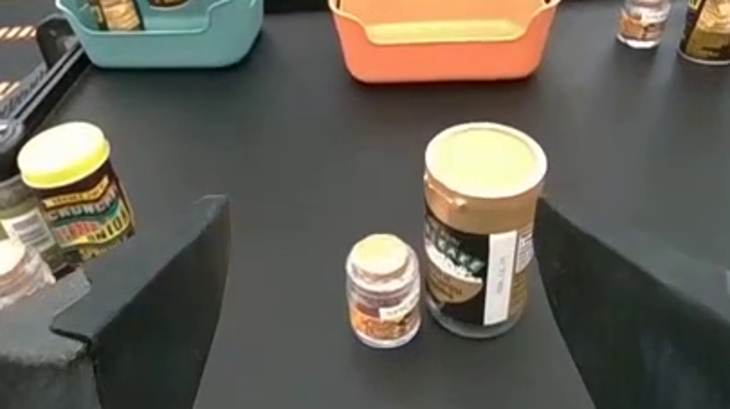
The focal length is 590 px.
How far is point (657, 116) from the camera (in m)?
0.489
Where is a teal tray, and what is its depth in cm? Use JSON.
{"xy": [200, 35], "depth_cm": 58.8}
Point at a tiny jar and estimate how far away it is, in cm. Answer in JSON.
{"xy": [384, 289], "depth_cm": 31.0}
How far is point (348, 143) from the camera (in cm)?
49.7
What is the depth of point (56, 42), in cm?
69.0
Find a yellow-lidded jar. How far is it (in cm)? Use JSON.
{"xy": [63, 157], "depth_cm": 33.5}
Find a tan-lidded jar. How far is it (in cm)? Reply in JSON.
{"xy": [485, 159], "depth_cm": 29.2}
